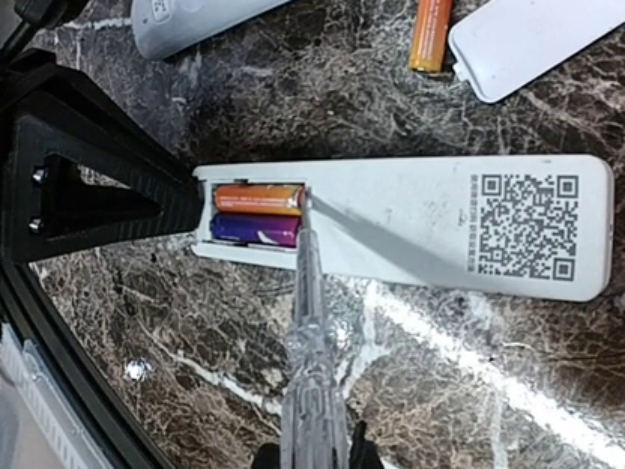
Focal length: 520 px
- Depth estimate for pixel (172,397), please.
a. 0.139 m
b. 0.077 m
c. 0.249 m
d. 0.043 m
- c.
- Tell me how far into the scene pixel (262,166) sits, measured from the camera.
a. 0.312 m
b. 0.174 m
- b.
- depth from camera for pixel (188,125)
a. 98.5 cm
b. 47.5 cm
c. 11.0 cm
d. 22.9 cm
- d.
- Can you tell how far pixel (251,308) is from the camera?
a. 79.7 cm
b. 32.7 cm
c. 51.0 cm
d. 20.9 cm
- d.
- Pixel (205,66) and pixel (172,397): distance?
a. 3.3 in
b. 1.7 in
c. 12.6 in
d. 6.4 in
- d.
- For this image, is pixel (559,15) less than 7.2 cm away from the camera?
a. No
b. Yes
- a.
